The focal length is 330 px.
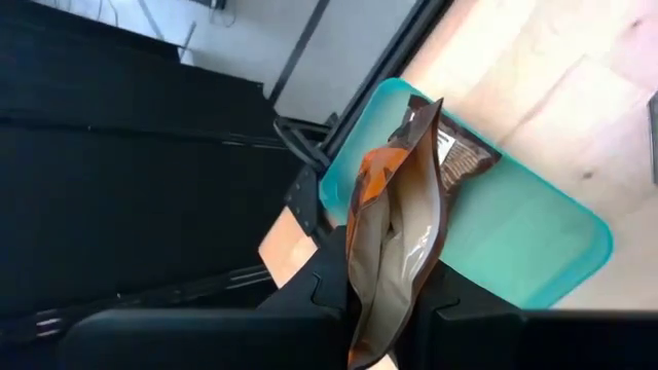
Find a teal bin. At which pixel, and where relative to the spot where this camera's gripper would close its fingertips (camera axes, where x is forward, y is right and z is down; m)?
(535, 231), offset (0.134, 0.140, 0.013)

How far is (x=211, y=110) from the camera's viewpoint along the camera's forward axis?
1372 mm

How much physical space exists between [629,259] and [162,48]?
271.9cm

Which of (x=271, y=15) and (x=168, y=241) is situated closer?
(x=168, y=241)

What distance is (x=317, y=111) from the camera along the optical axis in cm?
156.7

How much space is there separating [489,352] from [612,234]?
0.776ft

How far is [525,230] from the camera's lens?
24.8 centimetres

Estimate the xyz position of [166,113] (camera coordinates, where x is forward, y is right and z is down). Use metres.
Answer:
(1.182, -0.591, -0.266)

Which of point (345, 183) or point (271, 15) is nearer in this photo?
point (345, 183)

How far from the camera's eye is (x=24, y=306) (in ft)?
2.113

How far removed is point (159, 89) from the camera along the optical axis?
1247 millimetres

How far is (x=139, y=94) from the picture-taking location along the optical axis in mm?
1162

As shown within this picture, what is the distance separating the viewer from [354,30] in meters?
1.414

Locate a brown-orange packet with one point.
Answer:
(396, 207)

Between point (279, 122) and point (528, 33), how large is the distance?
243mm

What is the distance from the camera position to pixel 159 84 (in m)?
1.270

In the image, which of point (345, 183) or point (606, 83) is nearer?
point (606, 83)

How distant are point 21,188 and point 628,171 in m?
1.046

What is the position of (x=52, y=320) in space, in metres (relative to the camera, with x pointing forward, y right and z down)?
(0.663, -0.561, 0.266)
